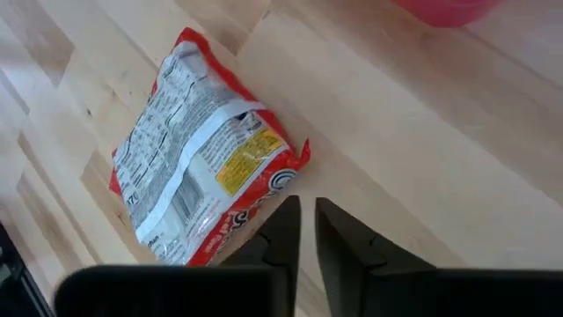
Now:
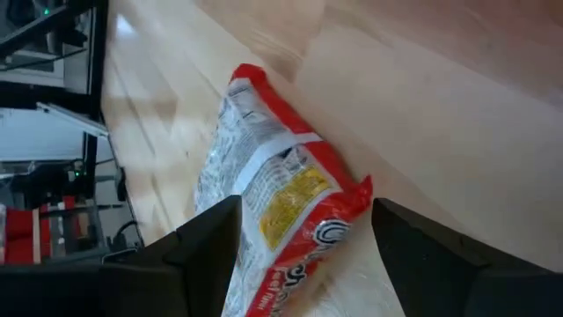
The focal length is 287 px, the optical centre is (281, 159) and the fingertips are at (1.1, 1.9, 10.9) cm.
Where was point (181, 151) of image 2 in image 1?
[78, 108]
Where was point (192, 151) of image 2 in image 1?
[96, 110]
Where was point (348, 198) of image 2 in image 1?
[295, 154]
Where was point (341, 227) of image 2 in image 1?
[290, 175]
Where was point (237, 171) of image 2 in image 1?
[193, 129]
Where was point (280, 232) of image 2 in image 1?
[239, 180]
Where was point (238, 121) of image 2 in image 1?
[193, 82]
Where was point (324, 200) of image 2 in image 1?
[279, 154]
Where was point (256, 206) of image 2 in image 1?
[214, 160]
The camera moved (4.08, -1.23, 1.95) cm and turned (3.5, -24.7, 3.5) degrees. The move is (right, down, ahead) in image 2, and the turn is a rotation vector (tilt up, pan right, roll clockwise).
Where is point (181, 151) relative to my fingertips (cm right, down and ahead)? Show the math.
Same point in image 1: (78, 108)
Lens distortion: small
Corrected for the turn = (78, 108) rotated by (-3.5, 24.7, -3.5) degrees = (227, 140)
Shift in x = 227 - 181 = 46 px
Pixels from centre = 227 - 281 = -54 px
Depth = (focal length × move right - pixels from centre × move ahead) / shift = (287 × 4.08 - (-54) × 1.95) / 46 = (1170.96 - (-105.3)) / 46 = 1276.26 / 46 = 27.7 cm
Right of the camera = (x - centre x) × depth / focal length = (181 - 281) × 27.7 / 287 = -9.7 cm
Down from the camera = (y - centre y) × depth / focal length = (151 - 159) × 27.7 / 287 = -0.8 cm
From the fingertips = (right, down, depth) - fingertips = (-9.7, -0.8, 27.7) - (1.1, 1.9, 10.9) = (-10.8, -2.7, 16.8) cm
Is that point where the fingertips would close? no
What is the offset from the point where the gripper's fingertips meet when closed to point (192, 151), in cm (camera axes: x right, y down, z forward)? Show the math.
Same point in image 1: (96, 110)
Lens distortion: small
Corrected for the turn = (96, 110) rotated by (-3.5, 24.7, -3.5) degrees = (239, 140)
Shift in x = 239 - 192 = 47 px
Pixels from centre = 239 - 281 = -42 px
Depth = (focal length × move right - pixels from centre × move ahead) / shift = (287 × 4.08 - (-42) × 1.95) / 47 = (1170.96 - (-81.9)) / 47 = 1252.86 / 47 = 26.7 cm
Right of the camera = (x - centre x) × depth / focal length = (192 - 281) × 26.7 / 287 = -8.3 cm
Down from the camera = (y - centre y) × depth / focal length = (151 - 159) × 26.7 / 287 = -0.7 cm
From the fingertips = (right, down, depth) - fingertips = (-8.3, -0.7, 26.7) - (1.1, 1.9, 10.9) = (-9.4, -2.6, 15.8) cm
Is that point where the fingertips would close? no
